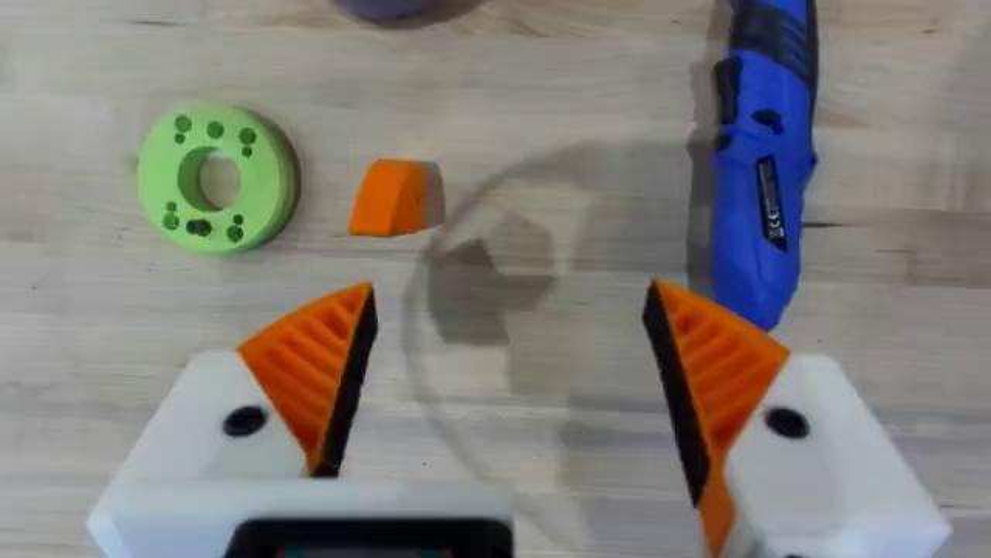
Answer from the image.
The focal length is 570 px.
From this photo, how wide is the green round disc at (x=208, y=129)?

About 9 centimeters.

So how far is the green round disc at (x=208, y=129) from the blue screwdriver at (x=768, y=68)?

My estimate is 31 centimeters.

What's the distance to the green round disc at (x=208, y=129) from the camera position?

That's 33 centimeters.

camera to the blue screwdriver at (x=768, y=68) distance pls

30 centimeters from the camera.

